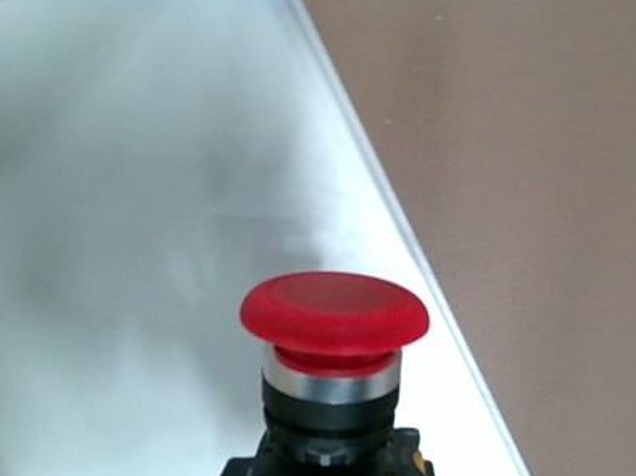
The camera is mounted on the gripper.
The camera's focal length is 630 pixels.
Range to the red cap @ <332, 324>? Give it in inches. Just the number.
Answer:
4.9
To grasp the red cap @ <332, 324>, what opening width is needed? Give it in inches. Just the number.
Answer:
1.5
